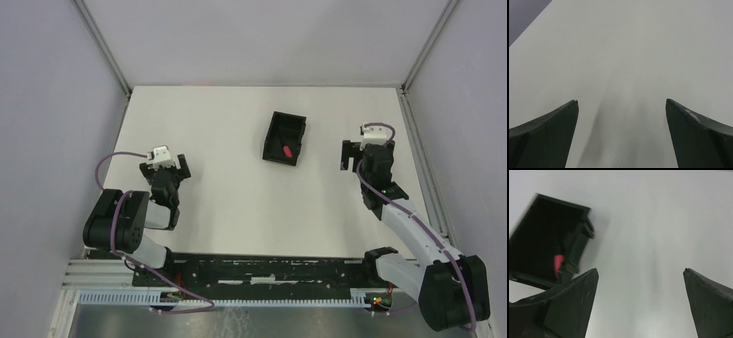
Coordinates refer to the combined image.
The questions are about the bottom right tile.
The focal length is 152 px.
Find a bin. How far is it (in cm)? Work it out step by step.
Location: (522, 243)
Opposite edges: (529, 284), (566, 202)
Apparent span = √((566 - 529)² + (284 - 202)²) = 90 px
True span ≈ 18.5 cm
Distance from the camera = focal length · true span / apparent span = 152 · 18.5 / 90 = 31.2 cm
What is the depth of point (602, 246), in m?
0.369
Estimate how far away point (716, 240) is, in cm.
39.1
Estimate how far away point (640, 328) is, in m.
0.315
